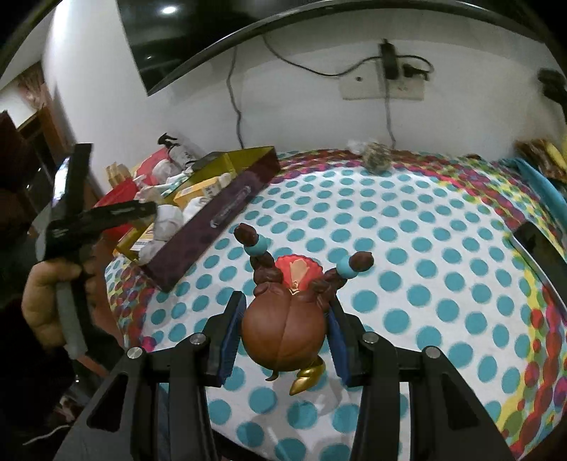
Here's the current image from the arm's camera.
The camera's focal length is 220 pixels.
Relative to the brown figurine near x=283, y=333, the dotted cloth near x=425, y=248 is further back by 4.8 in.
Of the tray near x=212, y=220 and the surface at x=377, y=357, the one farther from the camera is the tray near x=212, y=220.
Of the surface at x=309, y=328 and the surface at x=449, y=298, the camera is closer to the surface at x=309, y=328.
